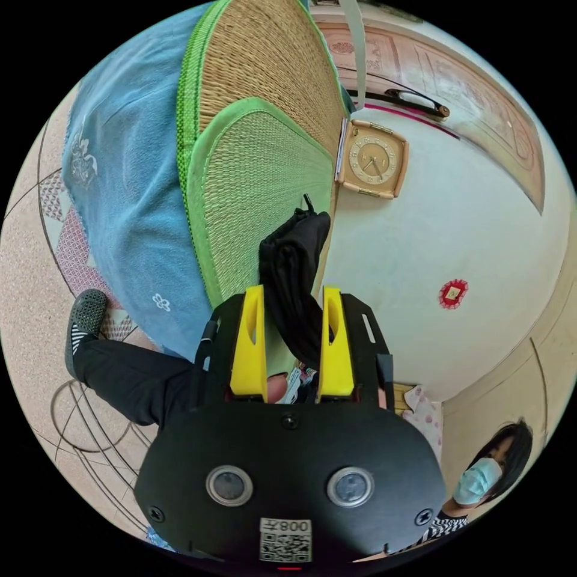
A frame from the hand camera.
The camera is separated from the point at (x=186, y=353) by 0.278 metres.
